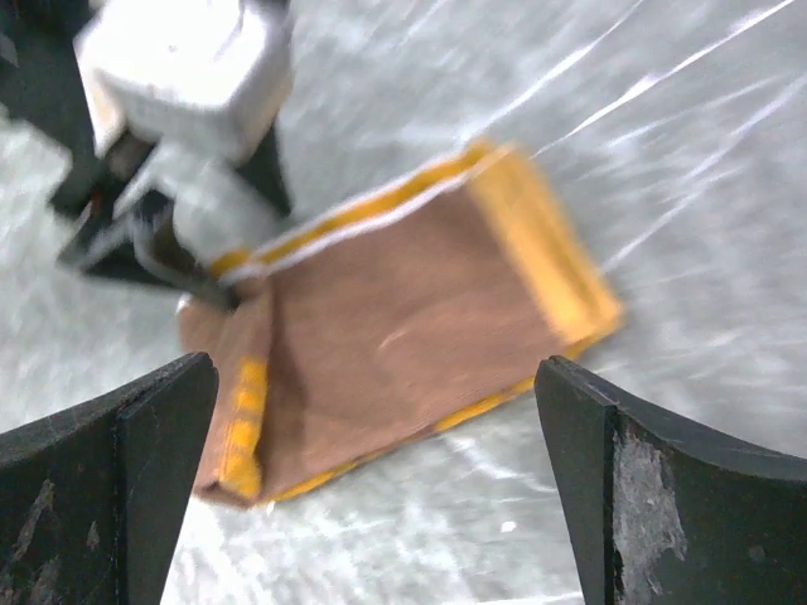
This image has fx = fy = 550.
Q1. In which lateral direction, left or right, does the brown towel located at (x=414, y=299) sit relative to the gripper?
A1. Easy: right.

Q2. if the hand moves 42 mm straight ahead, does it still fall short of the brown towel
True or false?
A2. true

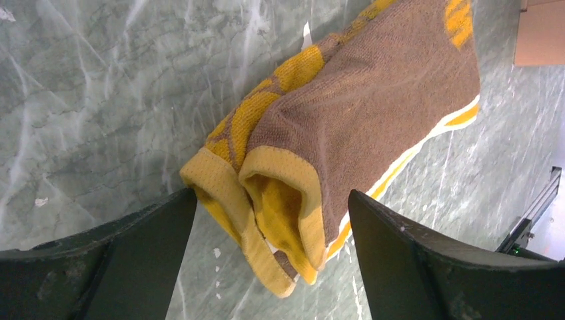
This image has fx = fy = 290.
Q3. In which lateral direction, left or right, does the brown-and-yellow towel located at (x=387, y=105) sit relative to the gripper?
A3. Easy: right.

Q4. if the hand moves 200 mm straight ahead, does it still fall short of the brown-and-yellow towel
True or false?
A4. false

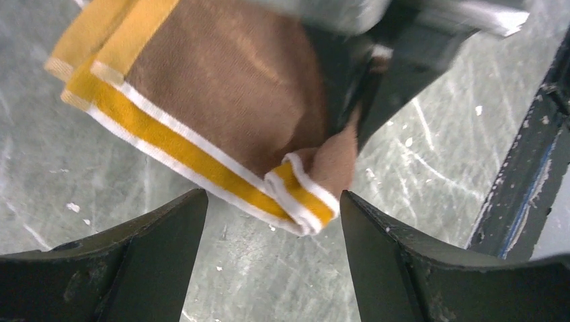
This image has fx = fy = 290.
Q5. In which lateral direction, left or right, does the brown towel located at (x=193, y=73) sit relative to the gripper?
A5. Easy: left.

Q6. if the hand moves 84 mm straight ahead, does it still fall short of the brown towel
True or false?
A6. false

